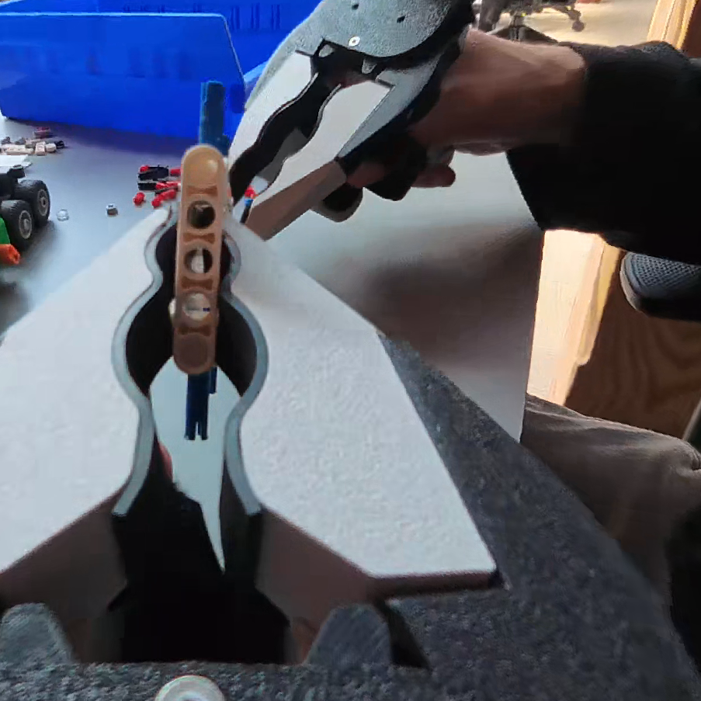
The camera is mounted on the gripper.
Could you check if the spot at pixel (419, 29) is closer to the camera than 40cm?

Yes

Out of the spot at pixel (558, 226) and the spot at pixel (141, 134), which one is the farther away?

The spot at pixel (141, 134)

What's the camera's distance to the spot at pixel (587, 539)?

Approximately 7.9cm

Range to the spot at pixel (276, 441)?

Approximately 8.1cm

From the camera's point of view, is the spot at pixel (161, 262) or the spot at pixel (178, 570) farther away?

The spot at pixel (178, 570)

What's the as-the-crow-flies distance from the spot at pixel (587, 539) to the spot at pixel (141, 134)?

Approximately 53.4cm

